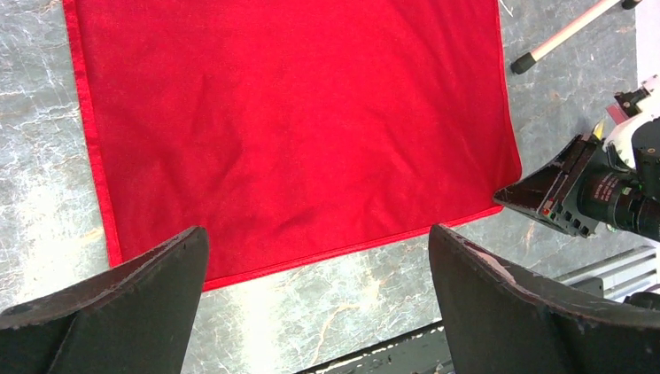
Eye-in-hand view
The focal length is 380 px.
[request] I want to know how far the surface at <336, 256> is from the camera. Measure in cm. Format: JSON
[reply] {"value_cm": 37.7}
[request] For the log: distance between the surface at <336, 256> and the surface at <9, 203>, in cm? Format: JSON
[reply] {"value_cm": 26.1}
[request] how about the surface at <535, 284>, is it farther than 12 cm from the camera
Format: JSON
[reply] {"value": false}
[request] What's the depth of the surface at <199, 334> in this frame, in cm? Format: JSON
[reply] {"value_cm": 31.2}
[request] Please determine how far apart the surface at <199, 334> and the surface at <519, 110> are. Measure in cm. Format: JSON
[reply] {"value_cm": 47.4}
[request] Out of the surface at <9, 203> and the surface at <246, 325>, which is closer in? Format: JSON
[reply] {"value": "surface at <9, 203>"}
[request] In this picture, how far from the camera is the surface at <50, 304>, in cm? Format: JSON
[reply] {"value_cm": 7.6}
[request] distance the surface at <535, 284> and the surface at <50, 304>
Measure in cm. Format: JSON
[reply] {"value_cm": 10.5}
